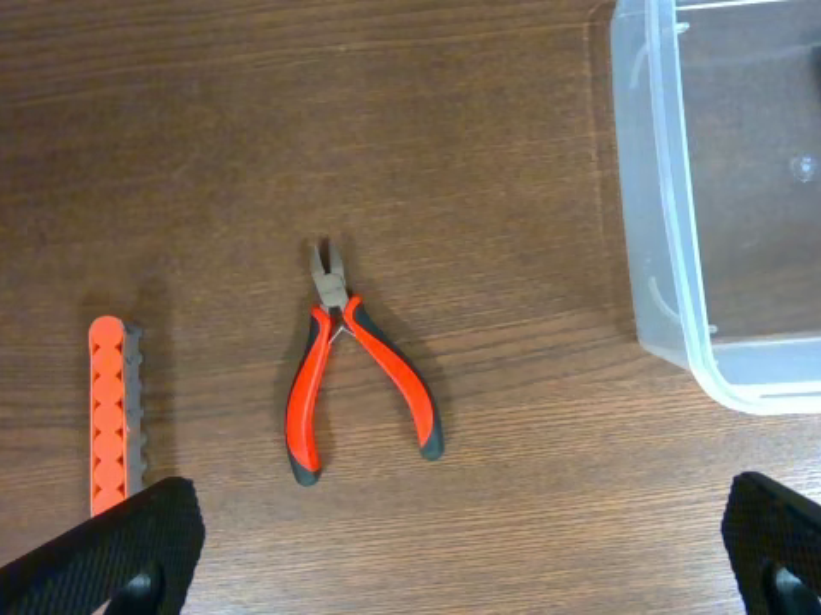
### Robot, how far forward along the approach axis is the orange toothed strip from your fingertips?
5.0in

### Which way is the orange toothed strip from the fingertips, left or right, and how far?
6.2in left

